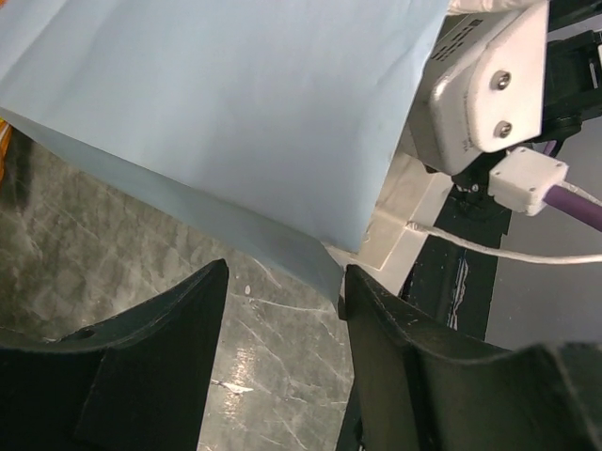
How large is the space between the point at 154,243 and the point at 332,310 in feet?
0.60

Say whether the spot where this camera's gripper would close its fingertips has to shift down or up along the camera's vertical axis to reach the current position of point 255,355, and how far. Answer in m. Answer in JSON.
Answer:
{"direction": "down", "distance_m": 0.100}

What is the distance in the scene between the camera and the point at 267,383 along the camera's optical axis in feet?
1.12

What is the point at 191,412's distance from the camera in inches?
4.11

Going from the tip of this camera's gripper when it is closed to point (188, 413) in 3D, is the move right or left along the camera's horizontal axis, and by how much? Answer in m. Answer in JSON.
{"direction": "left", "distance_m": 0.025}

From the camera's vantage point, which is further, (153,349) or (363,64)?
(363,64)

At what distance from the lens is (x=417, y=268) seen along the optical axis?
0.41 m

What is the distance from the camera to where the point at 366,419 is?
0.10 metres

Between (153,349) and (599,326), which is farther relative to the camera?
(599,326)

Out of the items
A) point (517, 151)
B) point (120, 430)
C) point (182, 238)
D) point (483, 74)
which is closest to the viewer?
point (120, 430)

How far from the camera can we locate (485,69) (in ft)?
0.34

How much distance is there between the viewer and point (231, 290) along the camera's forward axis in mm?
339

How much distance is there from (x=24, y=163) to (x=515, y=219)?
0.54 meters

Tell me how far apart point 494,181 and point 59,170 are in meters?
0.32

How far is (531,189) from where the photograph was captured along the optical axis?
12.3cm

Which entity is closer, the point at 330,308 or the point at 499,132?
the point at 499,132

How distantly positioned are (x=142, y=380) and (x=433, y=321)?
6.6cm

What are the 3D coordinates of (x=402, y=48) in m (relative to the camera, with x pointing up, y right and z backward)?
(0.052, 0.030, -0.106)

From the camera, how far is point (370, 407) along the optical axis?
9.8cm

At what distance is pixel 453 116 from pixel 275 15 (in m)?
0.07

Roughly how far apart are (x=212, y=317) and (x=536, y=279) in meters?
0.49

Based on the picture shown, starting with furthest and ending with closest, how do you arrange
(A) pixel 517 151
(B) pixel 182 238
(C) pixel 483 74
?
(B) pixel 182 238 → (A) pixel 517 151 → (C) pixel 483 74

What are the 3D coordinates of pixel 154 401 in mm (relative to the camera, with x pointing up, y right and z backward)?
(-37, -31, -78)

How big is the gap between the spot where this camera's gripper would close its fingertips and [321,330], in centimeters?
23.3

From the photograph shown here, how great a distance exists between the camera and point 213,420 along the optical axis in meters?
0.32

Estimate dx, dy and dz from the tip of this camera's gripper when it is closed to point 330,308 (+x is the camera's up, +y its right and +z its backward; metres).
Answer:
(-0.064, 0.037, -0.223)

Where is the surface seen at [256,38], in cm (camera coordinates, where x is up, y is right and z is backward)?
(6.5, -1.5, -12.6)
